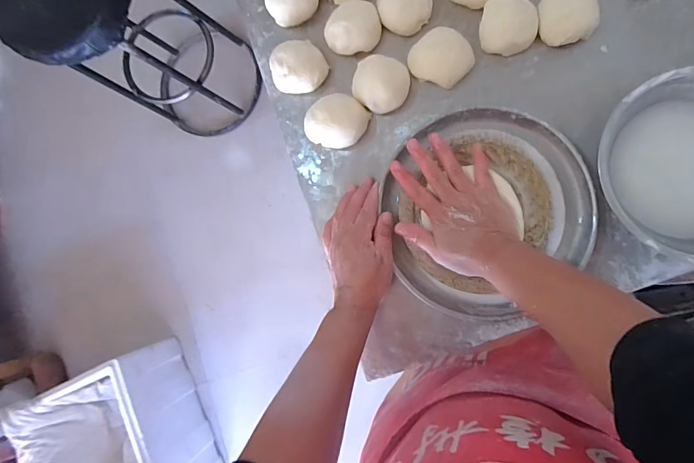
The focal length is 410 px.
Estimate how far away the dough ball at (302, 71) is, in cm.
50.6
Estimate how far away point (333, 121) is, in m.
0.47
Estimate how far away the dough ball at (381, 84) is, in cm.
49.6
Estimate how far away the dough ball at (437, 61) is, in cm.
48.4
